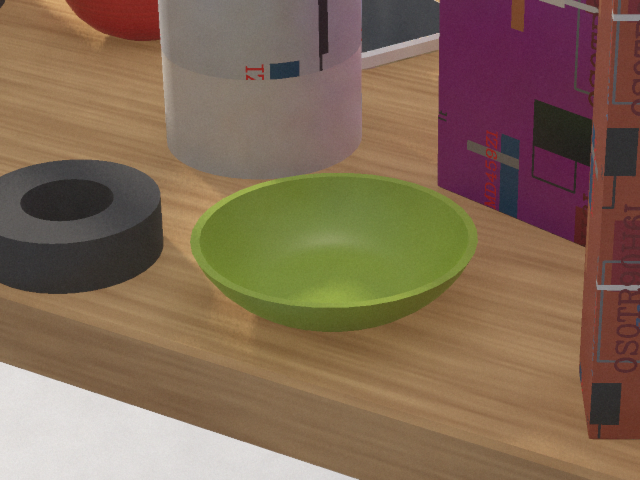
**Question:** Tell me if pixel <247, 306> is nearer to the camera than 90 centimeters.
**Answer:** yes

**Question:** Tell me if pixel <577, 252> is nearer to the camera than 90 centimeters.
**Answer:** yes

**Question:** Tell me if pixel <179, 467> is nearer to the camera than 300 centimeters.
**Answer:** yes

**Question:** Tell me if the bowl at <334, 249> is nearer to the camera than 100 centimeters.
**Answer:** yes

